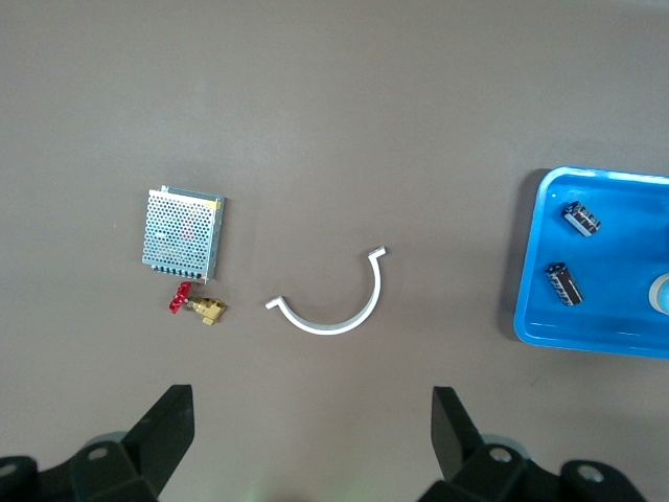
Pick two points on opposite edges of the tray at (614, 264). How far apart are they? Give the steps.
True size ≈ 26.3 cm
Edge pixels: (590, 351), (608, 170)
Size in pixels = √((608 - 590)² + (351 - 170)²) = 182 px
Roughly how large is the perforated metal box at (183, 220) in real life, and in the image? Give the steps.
True size ≈ 12.7 cm
Edge pixels: (176, 275), (187, 190)
Size in pixels = √((187 - 176)² + (275 - 190)²) = 86 px
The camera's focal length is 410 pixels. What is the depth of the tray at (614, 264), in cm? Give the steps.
Distance = focal length · true size / size in pixels = 410 · 26.3 / 182 = 59.2 cm
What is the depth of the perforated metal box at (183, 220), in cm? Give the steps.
Distance = focal length · true size / size in pixels = 410 · 12.7 / 86 = 60.5 cm
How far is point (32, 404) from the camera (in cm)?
67.6
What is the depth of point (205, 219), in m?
0.58
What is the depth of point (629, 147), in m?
0.58
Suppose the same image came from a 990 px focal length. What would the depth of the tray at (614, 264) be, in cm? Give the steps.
Distance = focal length · true size / size in pixels = 990 · 26.3 / 182 = 143.1 cm
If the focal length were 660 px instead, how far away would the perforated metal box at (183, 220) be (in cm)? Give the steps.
Distance = focal length · true size / size in pixels = 660 · 12.7 / 86 = 97.5 cm
